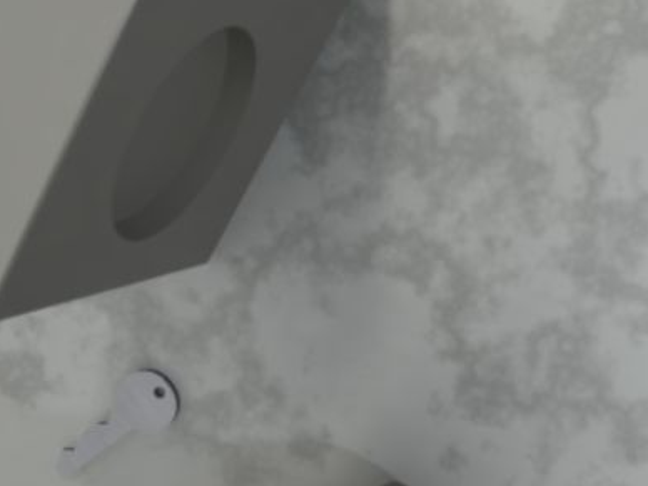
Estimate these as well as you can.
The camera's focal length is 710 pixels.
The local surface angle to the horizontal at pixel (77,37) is 0 degrees.
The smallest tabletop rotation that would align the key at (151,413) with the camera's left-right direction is 46 degrees.
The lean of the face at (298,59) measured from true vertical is 0 degrees.
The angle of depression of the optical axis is 77 degrees.
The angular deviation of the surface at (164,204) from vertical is 40 degrees.
